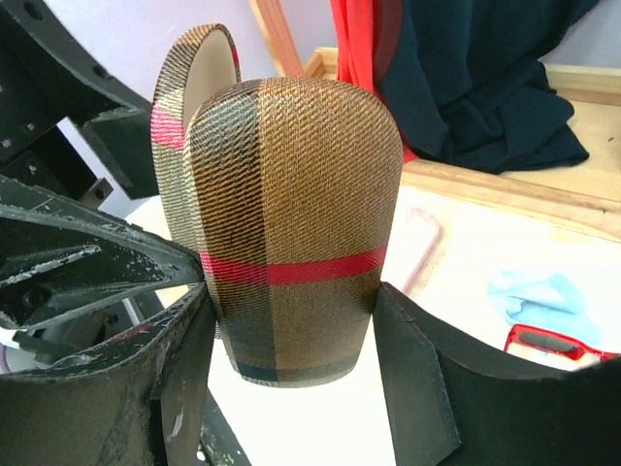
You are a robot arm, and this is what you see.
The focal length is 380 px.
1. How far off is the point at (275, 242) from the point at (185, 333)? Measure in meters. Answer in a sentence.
Taking depth into account, the point at (185, 333) and the point at (275, 242) are 0.035 meters apart.
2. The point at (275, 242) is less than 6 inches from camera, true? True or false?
true
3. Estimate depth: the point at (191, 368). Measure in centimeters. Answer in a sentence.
In this image, the depth of the point at (191, 368) is roughly 10.3 centimeters.
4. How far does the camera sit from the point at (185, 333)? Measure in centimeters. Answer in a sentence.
The z-distance from the camera to the point at (185, 333) is 10.0 centimeters.
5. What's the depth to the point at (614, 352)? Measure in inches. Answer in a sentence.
Along the camera's viewing axis, the point at (614, 352) is 14.8 inches out.
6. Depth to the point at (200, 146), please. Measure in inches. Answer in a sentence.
The point at (200, 146) is at a depth of 3.8 inches.
